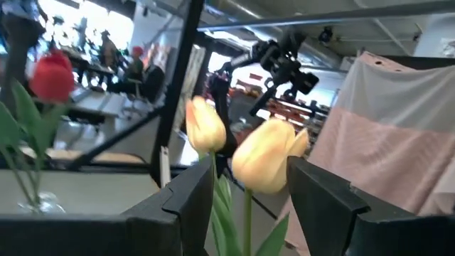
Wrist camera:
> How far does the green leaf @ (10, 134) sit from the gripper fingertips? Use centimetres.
The gap is 31.0 cm.
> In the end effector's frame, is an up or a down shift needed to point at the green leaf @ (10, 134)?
Go down.
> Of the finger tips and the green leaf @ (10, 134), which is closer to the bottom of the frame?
The finger tips are nearer the bottom of the frame than the green leaf @ (10, 134).
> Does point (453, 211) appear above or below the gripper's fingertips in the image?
Point (453, 211) appears below the gripper's fingertips in the image.
